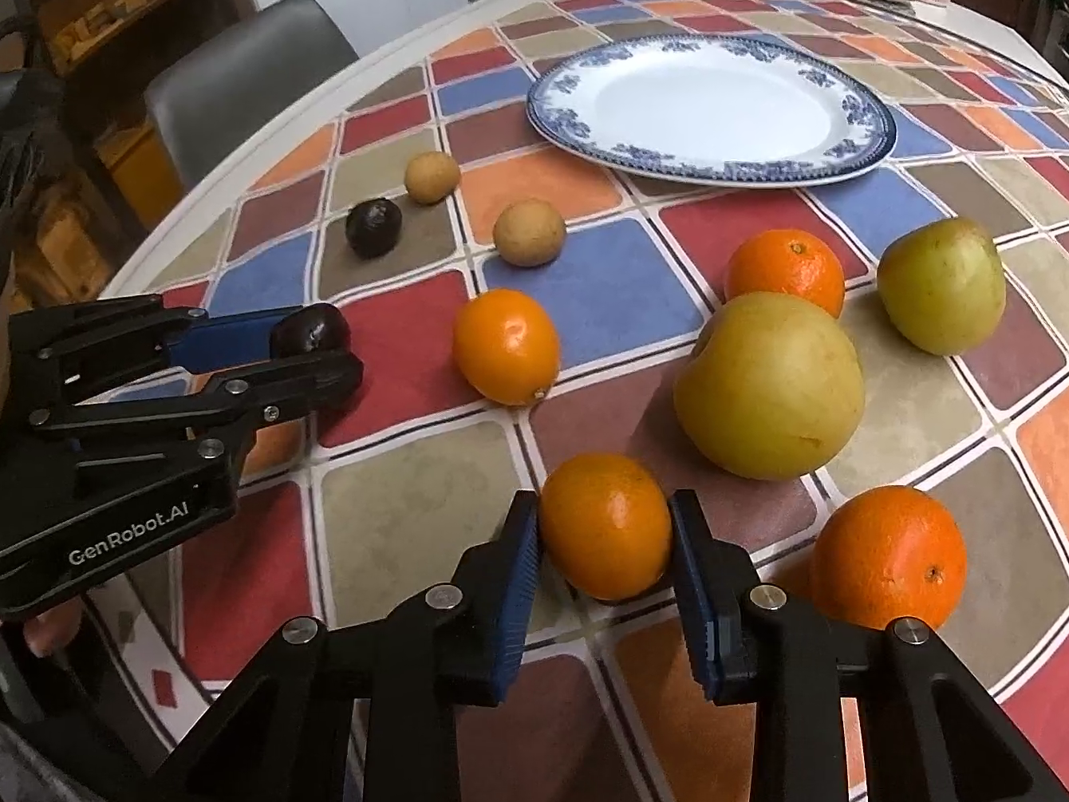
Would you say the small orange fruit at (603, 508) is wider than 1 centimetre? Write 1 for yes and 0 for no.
1
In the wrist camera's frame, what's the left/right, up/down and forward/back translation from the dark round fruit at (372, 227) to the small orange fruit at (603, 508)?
9.9 centimetres right, 9.1 centimetres down, 8.8 centimetres back
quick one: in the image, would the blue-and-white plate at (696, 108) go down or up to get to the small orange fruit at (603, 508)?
down
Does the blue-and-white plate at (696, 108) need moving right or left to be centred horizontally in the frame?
left
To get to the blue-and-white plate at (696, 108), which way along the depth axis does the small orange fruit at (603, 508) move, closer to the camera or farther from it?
farther
